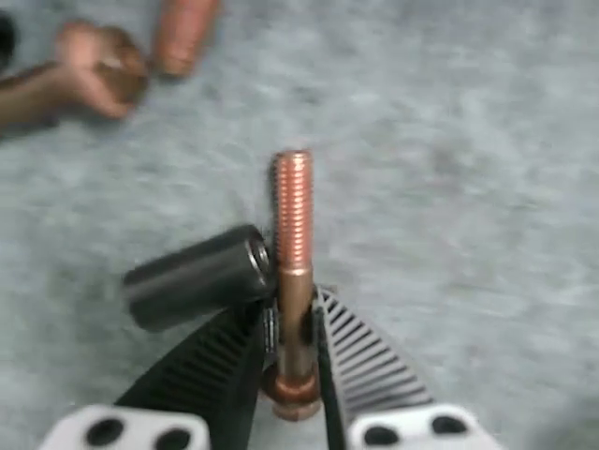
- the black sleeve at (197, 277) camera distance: 11.3 centimetres.
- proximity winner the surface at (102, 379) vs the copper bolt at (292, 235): The copper bolt at (292, 235).
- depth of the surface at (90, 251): 11.5 centimetres.
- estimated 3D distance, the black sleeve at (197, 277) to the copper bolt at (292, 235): 2.8 centimetres.
